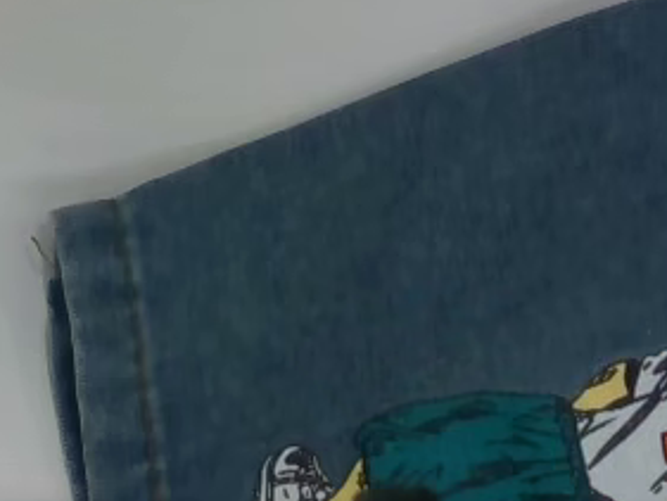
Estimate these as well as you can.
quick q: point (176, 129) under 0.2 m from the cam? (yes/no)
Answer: No.
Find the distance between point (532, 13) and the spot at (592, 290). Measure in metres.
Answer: 0.077 m.
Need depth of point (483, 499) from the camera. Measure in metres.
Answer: 0.348 m.
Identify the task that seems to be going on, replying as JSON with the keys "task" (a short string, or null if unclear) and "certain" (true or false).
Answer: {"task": "handling or folding a garment", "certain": false}
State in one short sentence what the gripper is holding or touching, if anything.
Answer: No gripper is clearly visible, so it can't be seen holding or touching anything.
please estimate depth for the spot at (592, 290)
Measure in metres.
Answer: 0.375 m.
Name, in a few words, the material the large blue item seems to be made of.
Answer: Denim fabric
